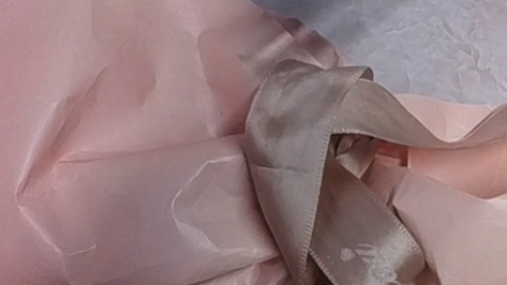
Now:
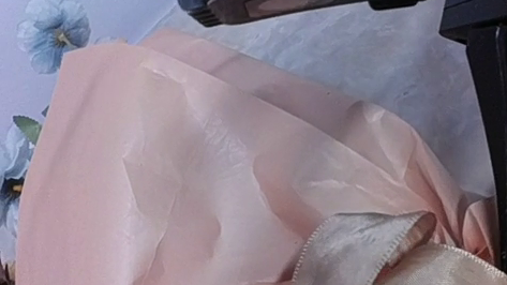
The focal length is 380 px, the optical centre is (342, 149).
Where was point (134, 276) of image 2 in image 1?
[67, 95]
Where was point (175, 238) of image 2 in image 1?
[116, 73]
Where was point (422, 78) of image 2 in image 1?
[336, 36]
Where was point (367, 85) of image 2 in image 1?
hidden
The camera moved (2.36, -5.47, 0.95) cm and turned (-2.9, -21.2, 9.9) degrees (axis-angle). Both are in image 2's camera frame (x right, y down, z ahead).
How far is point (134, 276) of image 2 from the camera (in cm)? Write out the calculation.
In image 1: (67, 95)
Lens distortion: too large to triangulate
Depth by eye ≈ 11.3 cm
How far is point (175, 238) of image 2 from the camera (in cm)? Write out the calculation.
In image 1: (116, 73)
Lens distortion: too large to triangulate
Depth by eye ≈ 12.5 cm
